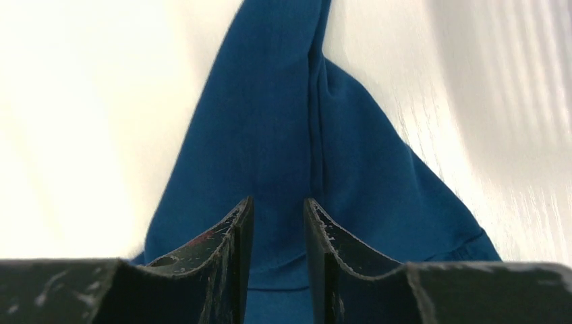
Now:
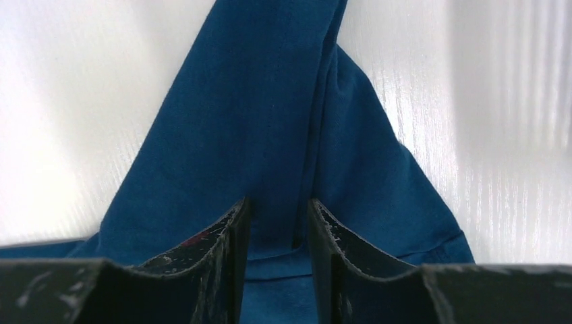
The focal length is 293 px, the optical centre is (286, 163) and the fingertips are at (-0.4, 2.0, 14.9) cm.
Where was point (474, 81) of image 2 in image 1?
[471, 83]
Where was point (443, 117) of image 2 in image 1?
[446, 119]
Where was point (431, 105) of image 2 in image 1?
[430, 107]
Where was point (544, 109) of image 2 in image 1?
[552, 109]
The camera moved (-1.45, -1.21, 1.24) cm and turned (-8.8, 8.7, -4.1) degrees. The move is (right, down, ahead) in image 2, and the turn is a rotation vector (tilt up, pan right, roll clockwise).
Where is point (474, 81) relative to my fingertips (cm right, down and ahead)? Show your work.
In image 1: (471, 83)
Lens distortion: small
Corrected for the turn = (471, 83) rotated by (8.8, -8.7, 4.1) degrees = (428, 53)
Shift in x = 428 - 474 = -46 px
Pixels from centre = 428 - 286 = 142 px
Depth = (focal length × move right - pixels from centre × move ahead) / shift = (293 × (-1.45) - 142 × 1.24) / (-46) = (-424.85 - 176.08) / (-46) = -600.93 / (-46) = 13.1 cm
Right of the camera = (x - centre x) × depth / focal length = (474 - 286) × 13.1 / 293 = 8.4 cm
Down from the camera = (y - centre y) × depth / focal length = (81 - 163) × 13.1 / 293 = -3.7 cm
Offset = (right, down, depth) - fingertips = (8.4, -3.7, 13.1) - (-0.4, 2.0, 14.9) = (8.8, -5.7, -1.8) cm
Would the fingertips close on that exact spot? no
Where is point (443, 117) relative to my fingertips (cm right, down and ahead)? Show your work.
In image 1: (446, 119)
Lens distortion: small
Corrected for the turn = (446, 119) rotated by (8.8, -8.7, 4.1) degrees = (400, 86)
Shift in x = 400 - 443 = -43 px
Pixels from centre = 400 - 286 = 114 px
Depth = (focal length × move right - pixels from centre × move ahead) / shift = (293 × (-1.45) - 114 × 1.24) / (-43) = (-424.85 - 141.36) / (-43) = -566.21 / (-43) = 13.2 cm
Right of the camera = (x - centre x) × depth / focal length = (443 - 286) × 13.2 / 293 = 7.1 cm
Down from the camera = (y - centre y) × depth / focal length = (117 - 163) × 13.2 / 293 = -2.1 cm
Offset = (right, down, depth) - fingertips = (7.1, -2.1, 13.2) - (-0.4, 2.0, 14.9) = (7.5, -4.1, -1.7) cm
Would the fingertips close on that exact spot? no
